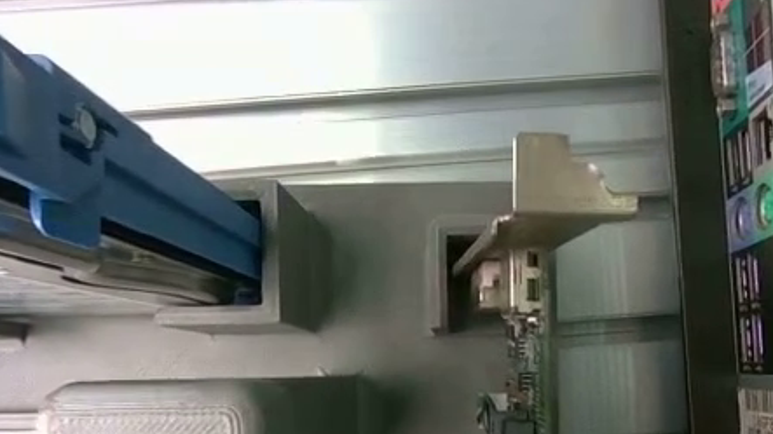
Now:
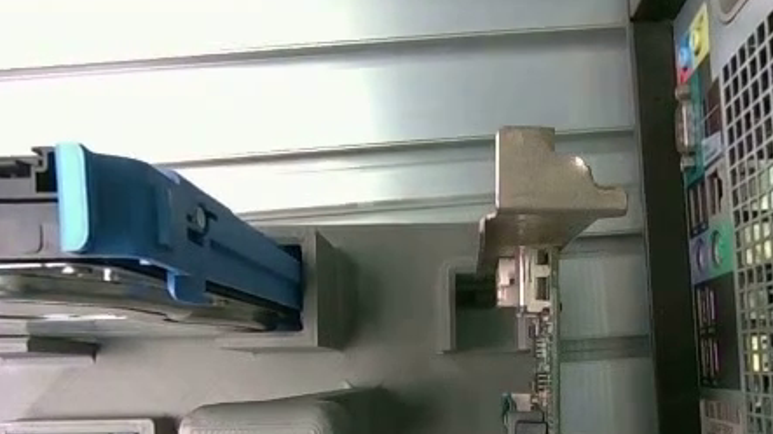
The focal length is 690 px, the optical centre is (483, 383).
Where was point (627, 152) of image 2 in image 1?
[652, 102]
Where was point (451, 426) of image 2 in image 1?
[443, 421]
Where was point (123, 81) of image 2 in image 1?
[59, 16]
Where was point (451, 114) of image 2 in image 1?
[444, 55]
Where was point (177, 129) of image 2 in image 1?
[123, 74]
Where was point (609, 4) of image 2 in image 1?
out of view
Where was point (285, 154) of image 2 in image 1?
[250, 102]
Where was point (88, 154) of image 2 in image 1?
out of view
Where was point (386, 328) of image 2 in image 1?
[368, 306]
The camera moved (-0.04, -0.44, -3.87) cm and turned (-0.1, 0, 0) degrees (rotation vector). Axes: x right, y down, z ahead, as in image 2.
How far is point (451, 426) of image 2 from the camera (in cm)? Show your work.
Match in image 1: (443, 421)
Lens distortion: small
With the camera's turn undone = (443, 421) rotated by (0.1, 0, 0) degrees = (443, 420)
Shift in x = 443 − 451 = -8 px, too small to triangulate
Estimated depth ≈ 26.1 cm
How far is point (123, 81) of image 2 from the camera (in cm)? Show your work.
Match in image 1: (59, 16)
Lens distortion: small
With the camera's turn undone = (59, 16) rotated by (0.1, 0, 0) degrees = (59, 14)
Shift in y = 14 − 81 = -67 px
Pixels from centre = 14 − 383 = -369 px
Depth = (focal length × move down − pixels from centre × move ahead) ÷ shift = (690 × (-0.44) − (-369) × (-3.87)) ÷ (-67) = (-303.6 − 1428.03) ÷ (-67) = -1731.63 ÷ (-67) = 25.8 cm
